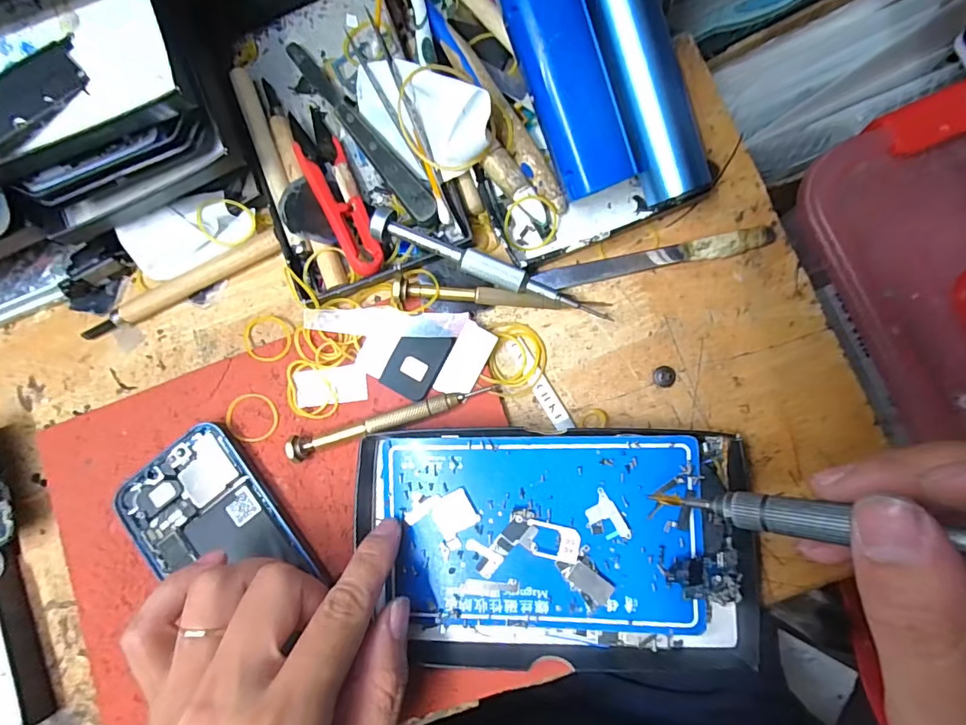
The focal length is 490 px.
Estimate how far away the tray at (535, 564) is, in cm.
23.2
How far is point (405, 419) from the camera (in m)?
0.242
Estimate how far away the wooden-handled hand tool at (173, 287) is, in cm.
27.0
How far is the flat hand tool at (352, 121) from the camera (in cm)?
26.0
